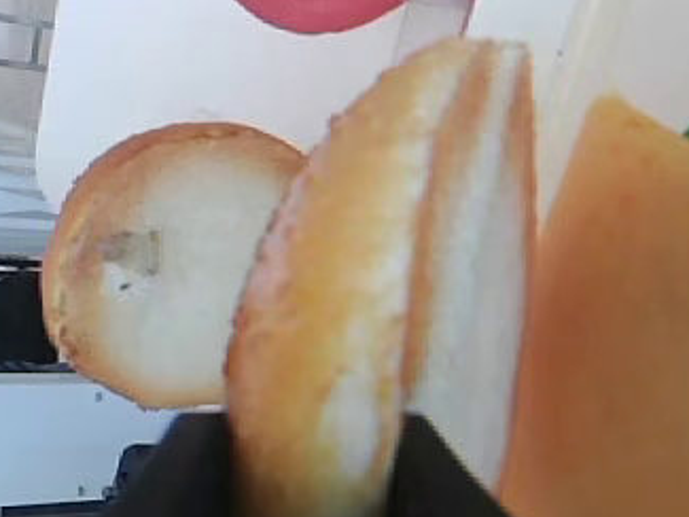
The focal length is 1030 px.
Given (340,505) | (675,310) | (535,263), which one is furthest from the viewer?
(535,263)

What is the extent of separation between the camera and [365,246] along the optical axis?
0.11 metres

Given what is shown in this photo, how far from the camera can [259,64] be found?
1.342 feet

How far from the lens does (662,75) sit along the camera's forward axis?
23.4 centimetres

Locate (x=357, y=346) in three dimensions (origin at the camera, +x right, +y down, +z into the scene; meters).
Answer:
(0.001, 0.009, 0.104)

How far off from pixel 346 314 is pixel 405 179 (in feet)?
0.06

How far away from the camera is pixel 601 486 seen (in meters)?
0.17

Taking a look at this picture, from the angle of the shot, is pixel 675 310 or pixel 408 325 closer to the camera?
pixel 408 325

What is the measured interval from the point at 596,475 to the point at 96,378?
18.1 centimetres

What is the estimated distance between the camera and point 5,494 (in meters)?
1.00

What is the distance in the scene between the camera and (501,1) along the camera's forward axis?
0.25m

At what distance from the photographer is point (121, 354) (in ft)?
1.02

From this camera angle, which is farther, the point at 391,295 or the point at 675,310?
the point at 675,310

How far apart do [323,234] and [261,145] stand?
0.20m

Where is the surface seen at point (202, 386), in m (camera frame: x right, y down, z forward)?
(-0.045, 0.041, 0.328)

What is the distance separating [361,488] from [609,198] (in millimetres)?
87

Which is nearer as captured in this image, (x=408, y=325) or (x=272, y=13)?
(x=408, y=325)

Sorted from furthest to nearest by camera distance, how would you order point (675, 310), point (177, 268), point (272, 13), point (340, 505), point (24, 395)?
1. point (24, 395)
2. point (177, 268)
3. point (272, 13)
4. point (675, 310)
5. point (340, 505)

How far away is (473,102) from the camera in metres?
0.13

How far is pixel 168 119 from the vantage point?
19.47 inches

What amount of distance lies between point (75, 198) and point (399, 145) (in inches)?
7.83

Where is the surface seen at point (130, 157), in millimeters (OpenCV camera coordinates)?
(-61, -29, 294)
